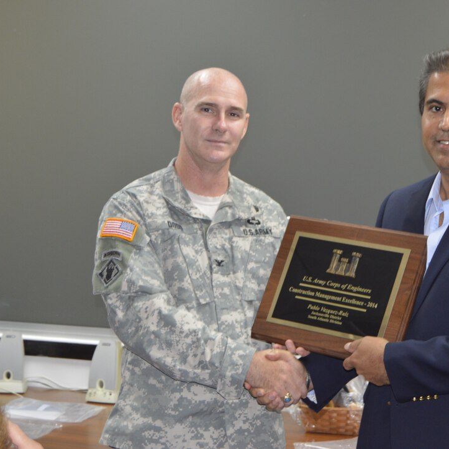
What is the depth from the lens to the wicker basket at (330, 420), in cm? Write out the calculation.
Opposite edges: (301, 418), (360, 421)
True size across the line of sight ≈ 23.2 cm
Size in pixels = √((360 − 301)² + (421 − 418)²) = 59 px
Focal length ≈ 750 px
Distance = focal length × true size ÷ size in pixels = 750 × 23.2 ÷ 59 = 294.9 cm
